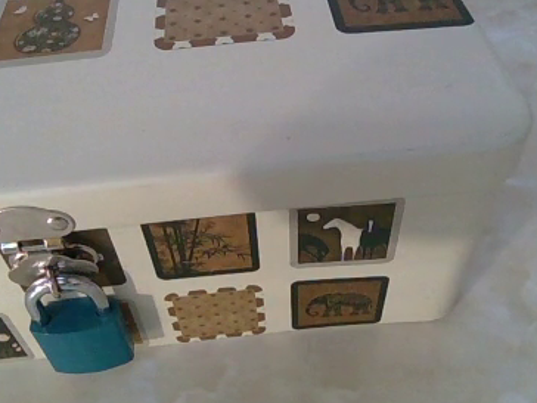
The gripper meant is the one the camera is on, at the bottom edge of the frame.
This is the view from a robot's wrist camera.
> What's the remaining forward stroke to the box @ [233, 73]? Answer in cm. Leave out the unit.
7.8
> How far in front of the end effector tip, along its axis, is the padlock @ [83, 335]? Answer in cm. Leave out the unit.
5.6
> Looking through the gripper camera, what's the vertical distance between the gripper's aim line and the box @ [233, 73]? Answer in cm.
up 3.0
> Quick one: is the padlock @ [83, 335] leftward of the tool tip? True or false?
True.
> Give the horizontal offset in the image from the fingertips to the box @ [233, 73]. Answer in cm.
left 0.5
